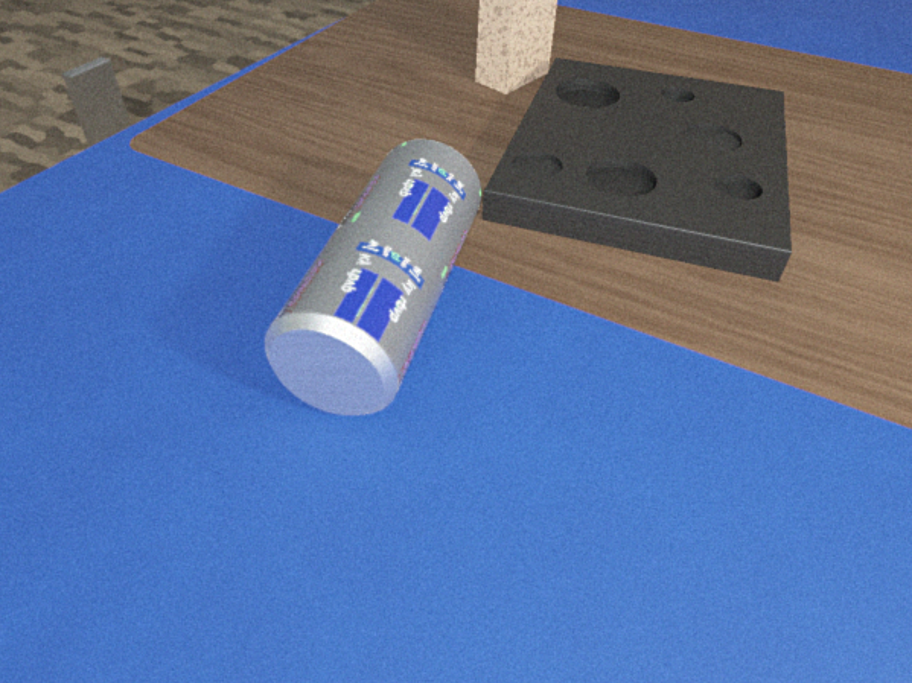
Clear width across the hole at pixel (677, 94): 0.8 in
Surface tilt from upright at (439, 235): 36 degrees
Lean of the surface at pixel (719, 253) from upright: 0 degrees
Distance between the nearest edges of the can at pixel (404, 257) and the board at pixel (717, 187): 0.5 in
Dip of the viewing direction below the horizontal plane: 46 degrees
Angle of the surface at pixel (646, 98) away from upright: 90 degrees
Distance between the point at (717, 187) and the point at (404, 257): 7.8 in
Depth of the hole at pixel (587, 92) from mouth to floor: 0.3 in
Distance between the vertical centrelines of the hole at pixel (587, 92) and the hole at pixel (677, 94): 2.3 in
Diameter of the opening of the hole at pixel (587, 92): 1.6 in
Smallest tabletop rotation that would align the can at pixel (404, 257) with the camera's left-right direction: 74 degrees
